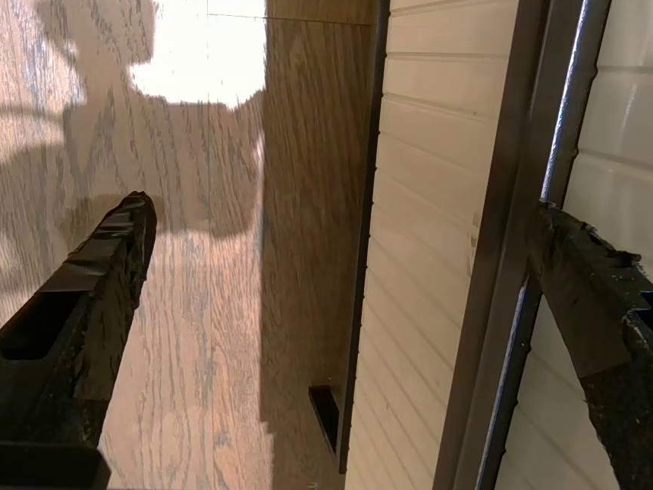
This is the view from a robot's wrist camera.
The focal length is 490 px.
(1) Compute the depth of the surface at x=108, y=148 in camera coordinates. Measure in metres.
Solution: 0.352
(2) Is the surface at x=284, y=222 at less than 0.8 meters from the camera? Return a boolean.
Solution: True
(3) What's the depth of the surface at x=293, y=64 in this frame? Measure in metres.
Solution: 0.369
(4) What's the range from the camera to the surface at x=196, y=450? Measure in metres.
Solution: 0.463
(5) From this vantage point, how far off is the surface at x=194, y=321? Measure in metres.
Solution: 0.417
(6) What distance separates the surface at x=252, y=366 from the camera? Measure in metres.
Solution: 0.448
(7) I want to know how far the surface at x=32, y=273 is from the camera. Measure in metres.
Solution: 0.365
